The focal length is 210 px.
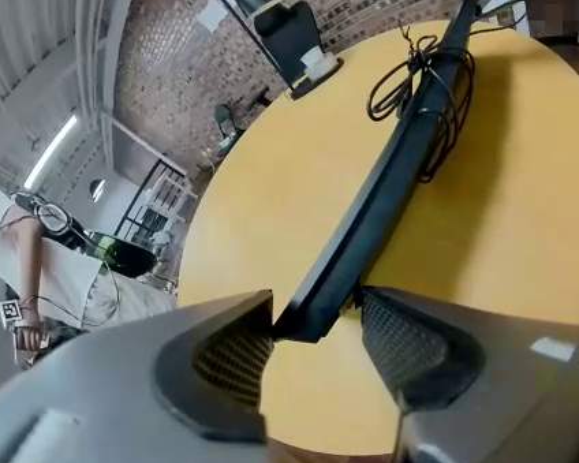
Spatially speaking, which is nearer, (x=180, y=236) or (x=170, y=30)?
(x=170, y=30)

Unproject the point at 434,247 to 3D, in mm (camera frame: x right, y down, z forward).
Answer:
(136, 20, 169)

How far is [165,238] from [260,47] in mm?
4381

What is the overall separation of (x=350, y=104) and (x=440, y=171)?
0.28 meters

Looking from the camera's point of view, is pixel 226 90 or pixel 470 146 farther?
pixel 226 90

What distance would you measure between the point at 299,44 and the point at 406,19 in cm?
82.5

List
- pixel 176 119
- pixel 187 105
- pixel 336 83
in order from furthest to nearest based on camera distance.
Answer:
1. pixel 176 119
2. pixel 187 105
3. pixel 336 83

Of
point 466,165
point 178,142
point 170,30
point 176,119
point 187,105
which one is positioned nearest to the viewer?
point 466,165

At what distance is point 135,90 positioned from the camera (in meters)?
2.49

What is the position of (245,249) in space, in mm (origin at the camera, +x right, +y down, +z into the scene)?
(-85, 35, 399)

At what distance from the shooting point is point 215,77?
6.279ft

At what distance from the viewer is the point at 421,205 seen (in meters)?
0.19

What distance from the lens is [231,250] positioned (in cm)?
43.6

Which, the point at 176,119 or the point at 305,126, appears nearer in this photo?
the point at 305,126

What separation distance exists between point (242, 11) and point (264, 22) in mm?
854

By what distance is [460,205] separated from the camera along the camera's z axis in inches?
6.34

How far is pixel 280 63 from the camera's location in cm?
118.8

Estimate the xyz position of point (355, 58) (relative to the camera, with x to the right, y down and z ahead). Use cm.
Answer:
(19.3, -52.5, 46.9)

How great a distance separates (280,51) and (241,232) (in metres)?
1.39

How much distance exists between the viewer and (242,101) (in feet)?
7.10

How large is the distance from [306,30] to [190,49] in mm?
1621

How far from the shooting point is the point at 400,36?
35.8 centimetres

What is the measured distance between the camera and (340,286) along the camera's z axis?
0.398 feet
